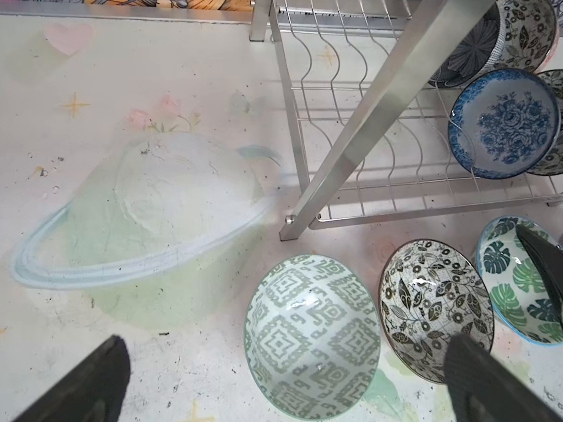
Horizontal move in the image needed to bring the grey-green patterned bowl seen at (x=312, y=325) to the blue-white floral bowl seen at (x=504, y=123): right.
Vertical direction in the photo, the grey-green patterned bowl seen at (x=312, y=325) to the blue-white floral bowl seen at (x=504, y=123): up.
